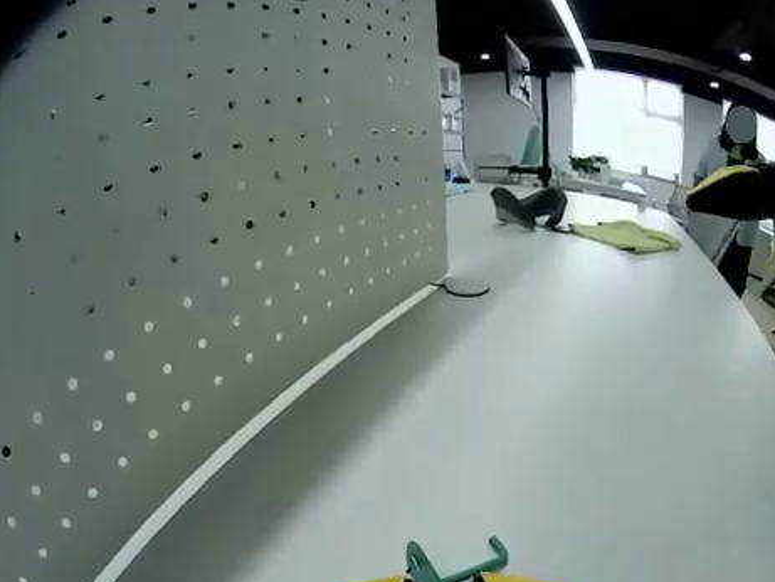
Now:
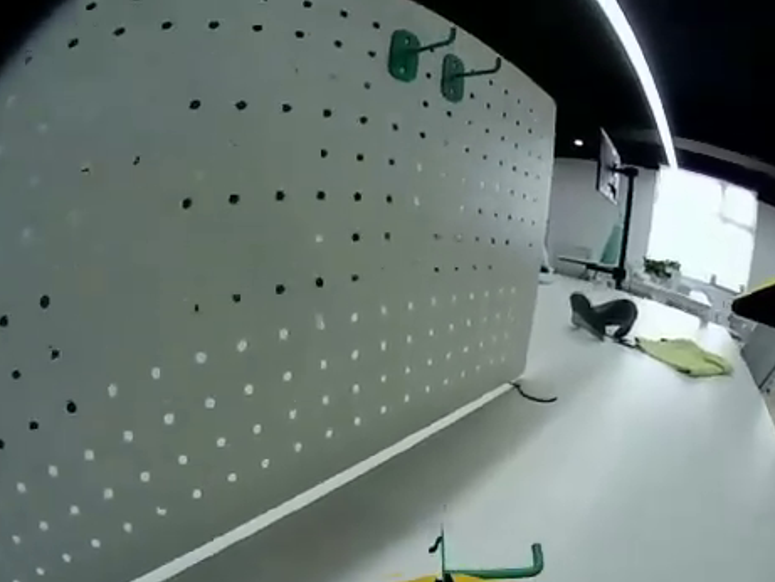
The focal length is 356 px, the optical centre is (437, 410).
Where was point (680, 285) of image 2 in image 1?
[611, 178]
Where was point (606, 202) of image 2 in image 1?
[519, 106]
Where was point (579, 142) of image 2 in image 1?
[485, 56]
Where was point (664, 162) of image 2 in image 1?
[579, 64]
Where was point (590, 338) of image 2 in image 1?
[520, 231]
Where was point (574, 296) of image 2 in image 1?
[495, 191]
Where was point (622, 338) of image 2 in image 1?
[555, 226]
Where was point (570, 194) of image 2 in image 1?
[483, 105]
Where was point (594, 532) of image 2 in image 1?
[559, 428]
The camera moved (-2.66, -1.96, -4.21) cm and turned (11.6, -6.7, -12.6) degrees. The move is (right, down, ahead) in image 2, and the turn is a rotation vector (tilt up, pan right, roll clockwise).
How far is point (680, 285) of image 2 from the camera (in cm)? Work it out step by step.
In image 1: (611, 178)
Lens distortion: too large to triangulate
Depth ~ 292.7 cm
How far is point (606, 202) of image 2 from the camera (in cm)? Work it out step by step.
In image 1: (519, 106)
Lens distortion: too large to triangulate
Depth ~ 416.0 cm
